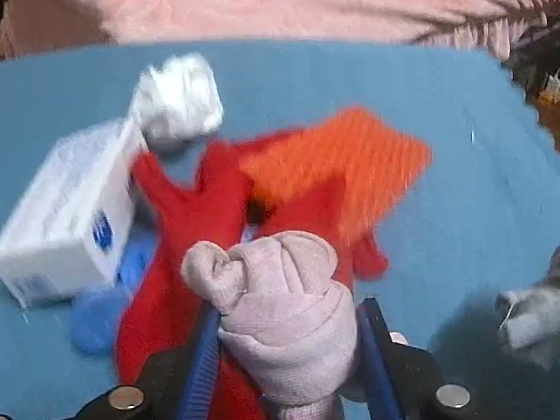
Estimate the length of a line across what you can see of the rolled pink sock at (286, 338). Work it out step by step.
True size: about 3.3 cm
Edges: (241, 366), (352, 299)
Size in the image = sqrt((352 - 241)^2 + (366 - 299)^2) = 130 px
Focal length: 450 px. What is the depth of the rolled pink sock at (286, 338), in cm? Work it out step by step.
Depth = focal length * true size / size in the image = 450 * 3.3 / 130 = 11.4 cm
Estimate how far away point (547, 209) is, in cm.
26.0
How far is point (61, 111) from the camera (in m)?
0.339
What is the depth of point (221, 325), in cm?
11.2
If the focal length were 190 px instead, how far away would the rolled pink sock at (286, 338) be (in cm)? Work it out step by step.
Depth = focal length * true size / size in the image = 190 * 3.3 / 130 = 4.8 cm
